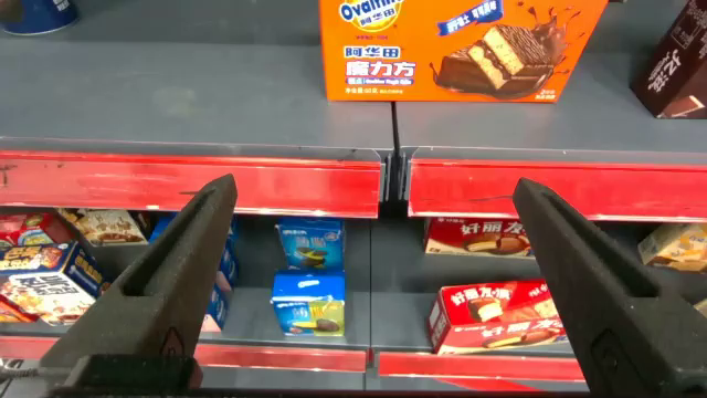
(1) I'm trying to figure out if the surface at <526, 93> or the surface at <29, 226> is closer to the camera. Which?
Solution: The surface at <526, 93>
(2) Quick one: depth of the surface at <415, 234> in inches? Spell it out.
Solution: Twenty-nine inches
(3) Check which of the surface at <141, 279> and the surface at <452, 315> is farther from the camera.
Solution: The surface at <452, 315>
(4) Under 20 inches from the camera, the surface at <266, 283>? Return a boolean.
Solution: False
